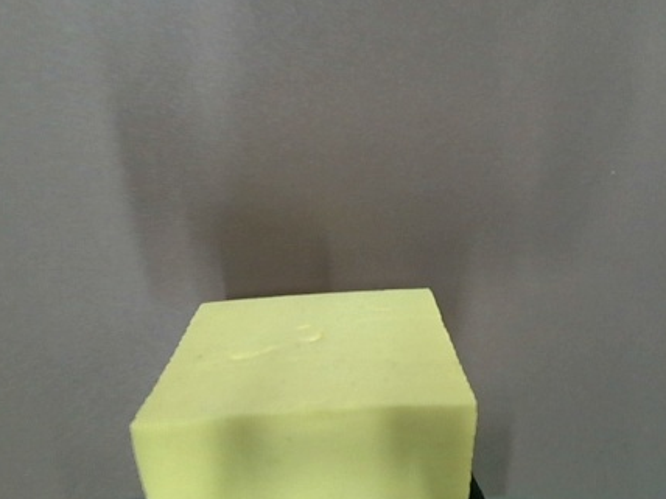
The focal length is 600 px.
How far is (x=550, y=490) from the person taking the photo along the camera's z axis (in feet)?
0.67

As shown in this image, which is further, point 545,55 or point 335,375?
point 545,55

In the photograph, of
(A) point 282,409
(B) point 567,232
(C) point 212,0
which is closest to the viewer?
(A) point 282,409

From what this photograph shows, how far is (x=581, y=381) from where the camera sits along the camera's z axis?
0.636ft

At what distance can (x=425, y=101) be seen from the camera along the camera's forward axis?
0.553 ft

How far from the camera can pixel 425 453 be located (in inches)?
4.22

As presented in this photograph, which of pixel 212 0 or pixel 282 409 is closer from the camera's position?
pixel 282 409

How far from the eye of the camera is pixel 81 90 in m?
0.17

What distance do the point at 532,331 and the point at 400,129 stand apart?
0.08 metres

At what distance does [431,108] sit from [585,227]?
0.06m

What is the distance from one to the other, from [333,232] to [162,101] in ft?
0.20

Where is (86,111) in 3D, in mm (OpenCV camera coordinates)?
(-67, -38, 166)

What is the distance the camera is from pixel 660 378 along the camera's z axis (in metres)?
0.20

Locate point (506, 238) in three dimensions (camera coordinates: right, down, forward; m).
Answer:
(0.053, -0.003, 0.180)

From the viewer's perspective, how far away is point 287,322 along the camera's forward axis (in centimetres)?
14.0

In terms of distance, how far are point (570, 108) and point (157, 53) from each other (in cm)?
11.6

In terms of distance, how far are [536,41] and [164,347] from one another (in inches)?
5.54

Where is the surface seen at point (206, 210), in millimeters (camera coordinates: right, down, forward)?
(-36, -11, 175)

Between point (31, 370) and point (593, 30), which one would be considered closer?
point (593, 30)

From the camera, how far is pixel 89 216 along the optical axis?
0.17 m

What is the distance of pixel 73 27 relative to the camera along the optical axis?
160mm

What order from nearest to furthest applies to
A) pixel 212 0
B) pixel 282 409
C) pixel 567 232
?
pixel 282 409 → pixel 212 0 → pixel 567 232

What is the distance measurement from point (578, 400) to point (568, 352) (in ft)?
0.06
